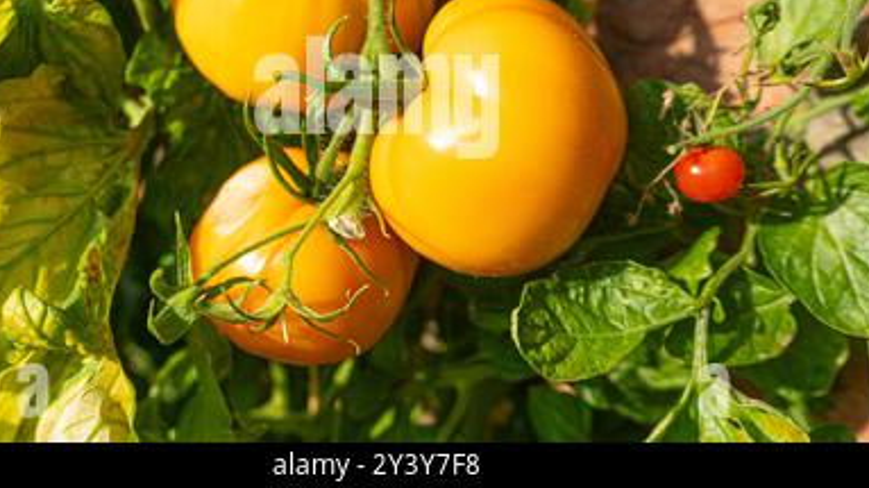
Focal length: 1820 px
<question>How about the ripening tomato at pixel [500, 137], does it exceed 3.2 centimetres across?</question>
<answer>Yes.</answer>
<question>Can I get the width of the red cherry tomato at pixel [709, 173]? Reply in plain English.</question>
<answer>Measured across, the red cherry tomato at pixel [709, 173] comes to 1.9 centimetres.</answer>
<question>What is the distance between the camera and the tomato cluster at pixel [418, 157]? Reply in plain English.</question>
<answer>From the lens, the tomato cluster at pixel [418, 157] is about 46.7 centimetres away.</answer>
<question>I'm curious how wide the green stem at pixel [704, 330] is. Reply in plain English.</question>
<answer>To fit around the green stem at pixel [704, 330], the fingers should spread 0.4 centimetres.</answer>
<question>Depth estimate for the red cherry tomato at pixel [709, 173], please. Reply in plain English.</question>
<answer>The estimated depth of the red cherry tomato at pixel [709, 173] from the camera is 49.4 centimetres.</answer>
